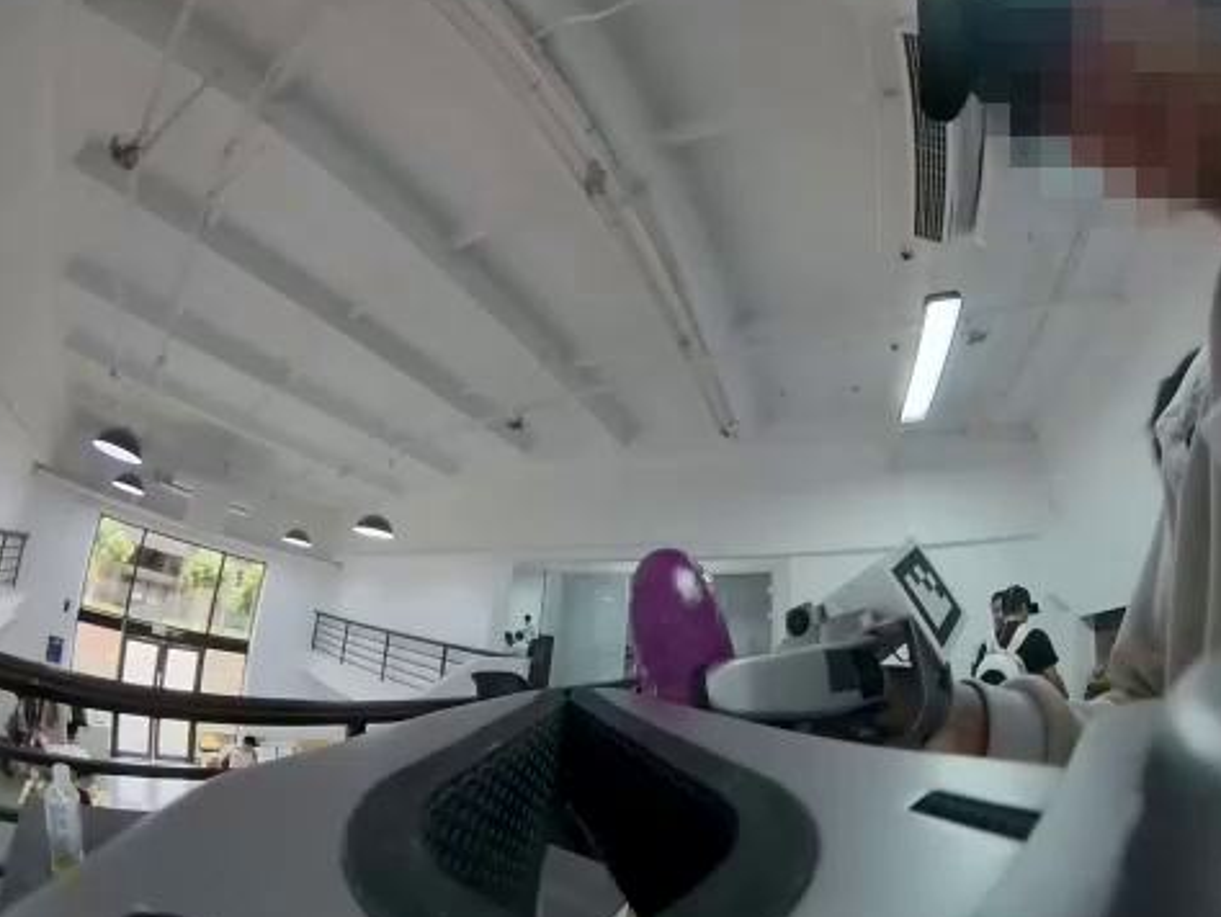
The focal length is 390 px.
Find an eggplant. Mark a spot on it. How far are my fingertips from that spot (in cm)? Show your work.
Where the fingertips would meet: at (594, 677), depth: about 11.0 cm
Eggplant: at (678, 622), depth: about 17.6 cm
Forward = object depth - fingertip depth = 17.6 - 11.0 = 6.6 cm
Right of the fingertips: about 4.4 cm
Down from the fingertips: about 0.5 cm
Straight-line distance = sqrt(forward^2 + right^2 + down^2) = sqrt(6.6^2 + 4.4^2 + 0.5^2) = 7.9 cm
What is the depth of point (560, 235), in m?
2.190
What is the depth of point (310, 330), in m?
3.186
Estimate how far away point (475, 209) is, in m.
2.064
